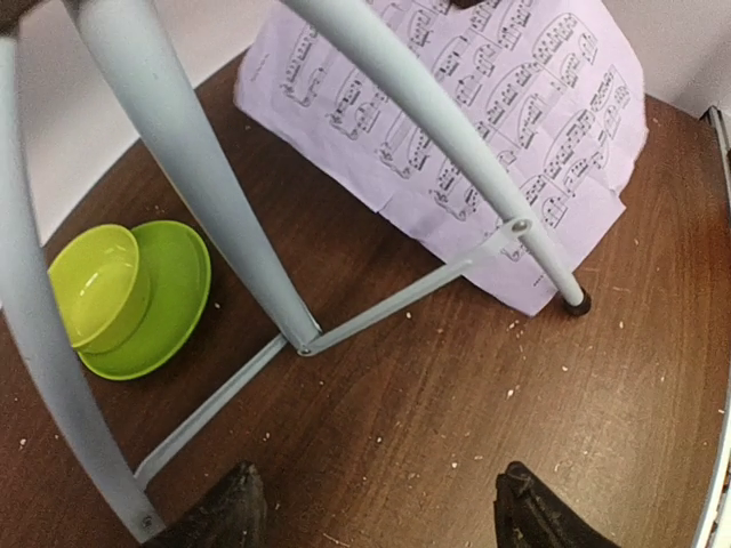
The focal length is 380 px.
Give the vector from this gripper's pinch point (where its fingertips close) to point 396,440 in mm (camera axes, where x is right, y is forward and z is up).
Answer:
(13, 141, -46)

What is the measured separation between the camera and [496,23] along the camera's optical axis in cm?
18.7

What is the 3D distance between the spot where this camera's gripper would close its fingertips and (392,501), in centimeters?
14.7

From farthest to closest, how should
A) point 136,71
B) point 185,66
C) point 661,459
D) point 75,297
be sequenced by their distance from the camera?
point 185,66, point 75,297, point 661,459, point 136,71

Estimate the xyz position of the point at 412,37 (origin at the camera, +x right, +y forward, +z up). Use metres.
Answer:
(0.024, 0.207, 0.156)

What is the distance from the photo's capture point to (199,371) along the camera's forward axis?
0.265 m

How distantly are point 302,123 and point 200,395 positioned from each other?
210mm

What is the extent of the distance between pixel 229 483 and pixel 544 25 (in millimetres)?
262

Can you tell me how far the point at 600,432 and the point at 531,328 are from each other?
0.300ft

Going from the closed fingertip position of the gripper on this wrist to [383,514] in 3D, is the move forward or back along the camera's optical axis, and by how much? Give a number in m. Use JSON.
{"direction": "forward", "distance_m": 0.118}

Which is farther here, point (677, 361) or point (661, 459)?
point (677, 361)

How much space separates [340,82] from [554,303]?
0.726 ft

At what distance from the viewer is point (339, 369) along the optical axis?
0.260 metres

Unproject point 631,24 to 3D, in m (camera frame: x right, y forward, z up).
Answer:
(0.363, 0.375, 0.371)

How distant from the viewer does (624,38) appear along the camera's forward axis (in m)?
0.184

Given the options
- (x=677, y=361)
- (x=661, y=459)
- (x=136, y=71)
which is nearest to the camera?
(x=136, y=71)

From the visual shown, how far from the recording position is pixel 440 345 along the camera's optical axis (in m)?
0.263

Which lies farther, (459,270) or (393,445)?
(393,445)

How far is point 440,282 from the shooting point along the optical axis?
17.1cm

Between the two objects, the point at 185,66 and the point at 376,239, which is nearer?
the point at 376,239

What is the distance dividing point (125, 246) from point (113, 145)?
252 mm

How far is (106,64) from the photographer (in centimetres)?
6.3

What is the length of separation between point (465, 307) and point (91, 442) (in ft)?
0.801

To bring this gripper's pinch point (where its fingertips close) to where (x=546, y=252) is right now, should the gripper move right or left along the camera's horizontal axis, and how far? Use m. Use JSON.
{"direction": "right", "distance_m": 0.082}

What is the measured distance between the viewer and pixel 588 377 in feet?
0.791

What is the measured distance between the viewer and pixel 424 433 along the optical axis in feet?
0.770

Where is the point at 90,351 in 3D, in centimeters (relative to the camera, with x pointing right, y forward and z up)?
(-22.2, 24.1, -5.1)
